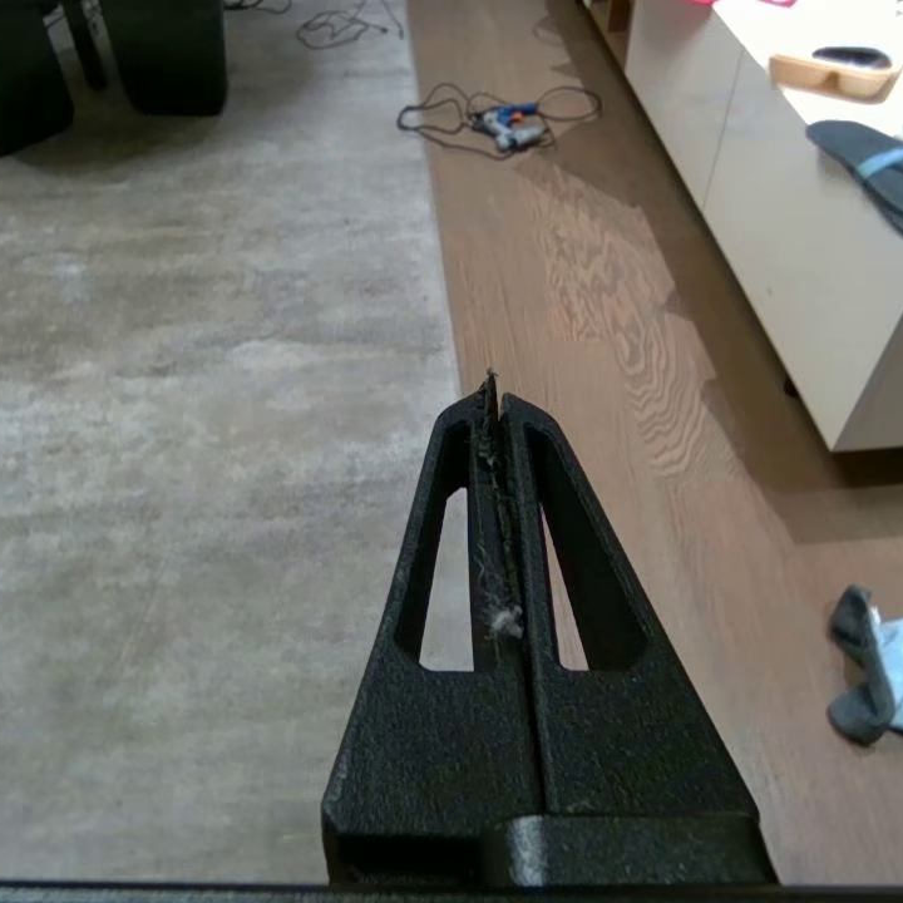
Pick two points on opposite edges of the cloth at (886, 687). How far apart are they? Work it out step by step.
Actual size: about 14.5 cm
Opposite edges: (875, 740), (902, 618)
Apparent size = sqrt((902 - 875)^2 + (740 - 618)^2) = 125 px
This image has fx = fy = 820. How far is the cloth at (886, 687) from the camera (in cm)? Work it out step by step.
Distance = focal length * actual size / apparent size = 820 * 14.5 / 125 = 95.1 cm
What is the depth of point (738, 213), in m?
1.281
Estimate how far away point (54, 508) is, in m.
1.168
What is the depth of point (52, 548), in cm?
112.3
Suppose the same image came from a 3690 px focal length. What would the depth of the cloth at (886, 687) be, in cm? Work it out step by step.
Distance = focal length * actual size / apparent size = 3690 * 14.5 / 125 = 428.0 cm
